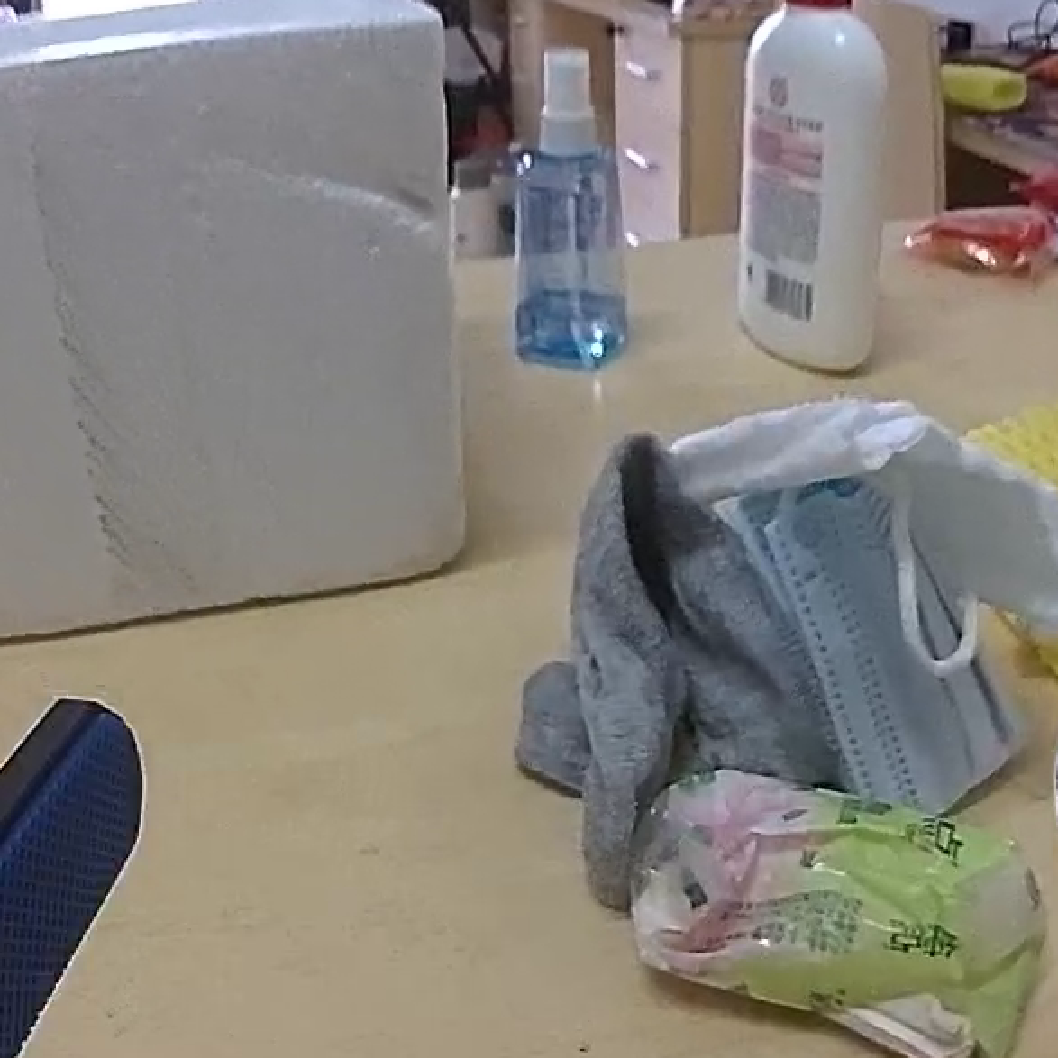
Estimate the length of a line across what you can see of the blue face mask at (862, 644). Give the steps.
True span ≈ 3.1 cm
Edge pixels: (810, 668), (953, 604)
Apparent span = √((953 - 810)² + (668 - 604)²) = 157 px
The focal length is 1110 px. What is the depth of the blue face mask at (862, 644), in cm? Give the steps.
Depth = focal length · true span / apparent span = 1110 · 3.1 / 157 = 21.9 cm
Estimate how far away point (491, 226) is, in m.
2.74
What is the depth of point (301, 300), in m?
0.27
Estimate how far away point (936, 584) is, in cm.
20.2
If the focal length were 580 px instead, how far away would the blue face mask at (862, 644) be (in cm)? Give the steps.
Depth = focal length · true span / apparent span = 580 · 3.1 / 157 = 11.5 cm
